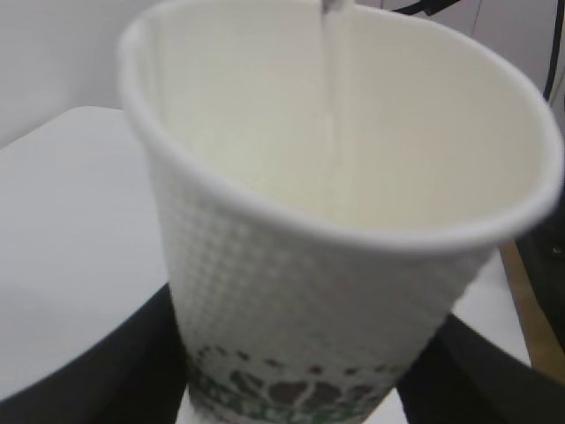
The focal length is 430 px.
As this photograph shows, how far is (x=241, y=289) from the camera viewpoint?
64 millimetres

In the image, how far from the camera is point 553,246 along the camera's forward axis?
38.9 cm

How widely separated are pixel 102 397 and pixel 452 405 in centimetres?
6.0

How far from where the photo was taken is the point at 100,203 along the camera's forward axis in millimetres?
444

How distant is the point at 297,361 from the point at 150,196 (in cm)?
41.4

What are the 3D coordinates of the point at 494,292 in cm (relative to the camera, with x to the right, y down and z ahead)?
(17.8, 8.0, 36.7)

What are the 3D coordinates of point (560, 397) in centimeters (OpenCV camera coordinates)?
(4.2, 3.1, 6.7)

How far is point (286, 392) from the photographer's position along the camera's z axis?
7.8cm

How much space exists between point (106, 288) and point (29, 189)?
0.615 ft

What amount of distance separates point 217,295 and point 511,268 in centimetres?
39.1

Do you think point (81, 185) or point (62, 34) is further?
point (62, 34)

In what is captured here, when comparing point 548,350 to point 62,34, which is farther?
point 62,34

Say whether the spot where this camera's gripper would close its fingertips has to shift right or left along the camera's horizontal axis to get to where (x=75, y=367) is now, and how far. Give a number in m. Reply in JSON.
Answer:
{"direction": "left", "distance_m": 0.039}

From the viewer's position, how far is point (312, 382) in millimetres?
75

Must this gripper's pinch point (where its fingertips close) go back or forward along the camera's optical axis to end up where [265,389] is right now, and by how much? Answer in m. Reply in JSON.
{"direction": "back", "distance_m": 0.041}

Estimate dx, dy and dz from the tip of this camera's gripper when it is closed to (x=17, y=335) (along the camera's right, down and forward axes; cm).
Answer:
(-19.0, 6.6, 19.0)

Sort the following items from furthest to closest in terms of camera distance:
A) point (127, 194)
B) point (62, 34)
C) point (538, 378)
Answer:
1. point (62, 34)
2. point (127, 194)
3. point (538, 378)

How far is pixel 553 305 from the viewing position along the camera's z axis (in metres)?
0.346

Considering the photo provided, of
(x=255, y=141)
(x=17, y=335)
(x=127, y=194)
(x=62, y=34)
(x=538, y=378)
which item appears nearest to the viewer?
(x=538, y=378)

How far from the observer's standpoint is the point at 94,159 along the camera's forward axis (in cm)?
51.7

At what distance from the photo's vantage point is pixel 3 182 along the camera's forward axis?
471 mm

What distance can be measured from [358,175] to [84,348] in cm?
26.5

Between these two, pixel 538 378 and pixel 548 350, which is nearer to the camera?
pixel 538 378

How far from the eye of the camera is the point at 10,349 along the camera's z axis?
0.988 feet

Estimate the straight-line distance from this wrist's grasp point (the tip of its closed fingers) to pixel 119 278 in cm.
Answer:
27.7

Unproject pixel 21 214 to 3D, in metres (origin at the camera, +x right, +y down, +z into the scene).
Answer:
(-0.254, 0.016, 0.426)
